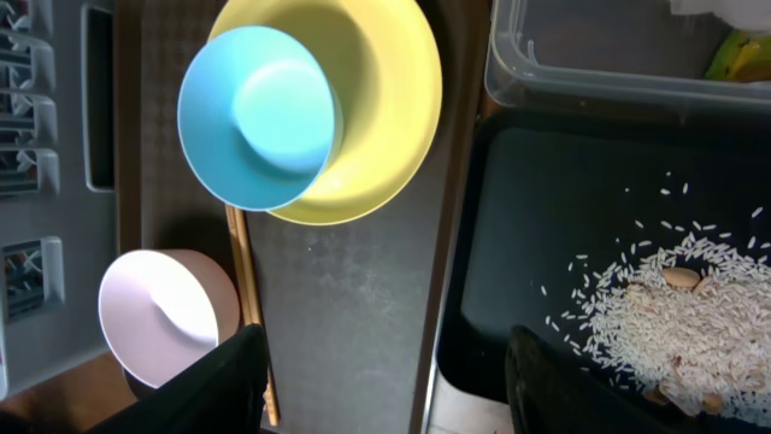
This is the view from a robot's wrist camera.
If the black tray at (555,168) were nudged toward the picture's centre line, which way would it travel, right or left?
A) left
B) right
A
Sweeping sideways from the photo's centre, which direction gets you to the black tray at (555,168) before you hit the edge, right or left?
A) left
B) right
B
